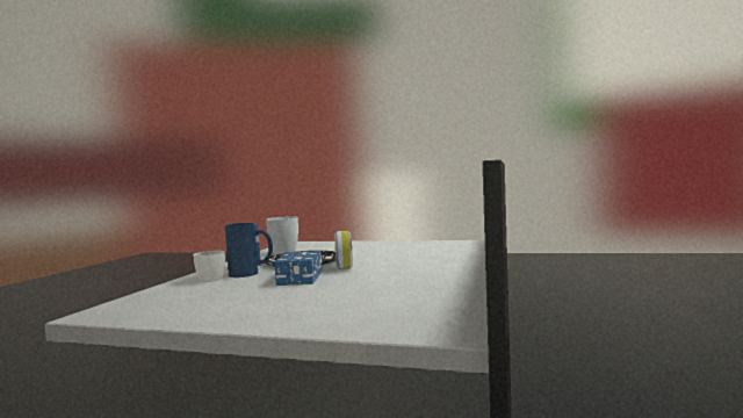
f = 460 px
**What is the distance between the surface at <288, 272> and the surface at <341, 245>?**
approximately 14 centimetres

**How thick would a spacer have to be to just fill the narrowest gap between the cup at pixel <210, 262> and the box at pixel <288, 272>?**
approximately 13 centimetres

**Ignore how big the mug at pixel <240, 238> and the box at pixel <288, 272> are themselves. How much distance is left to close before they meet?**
approximately 4 centimetres

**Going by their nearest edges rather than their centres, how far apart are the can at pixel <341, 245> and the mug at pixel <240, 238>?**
approximately 14 centimetres

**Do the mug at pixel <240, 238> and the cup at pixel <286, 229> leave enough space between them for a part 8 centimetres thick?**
yes

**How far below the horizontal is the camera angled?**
approximately 4 degrees

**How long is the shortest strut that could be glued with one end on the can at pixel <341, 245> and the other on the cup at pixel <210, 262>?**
approximately 24 centimetres

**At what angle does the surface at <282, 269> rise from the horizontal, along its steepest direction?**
approximately 90 degrees

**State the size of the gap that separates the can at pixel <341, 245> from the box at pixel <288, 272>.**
approximately 3 centimetres

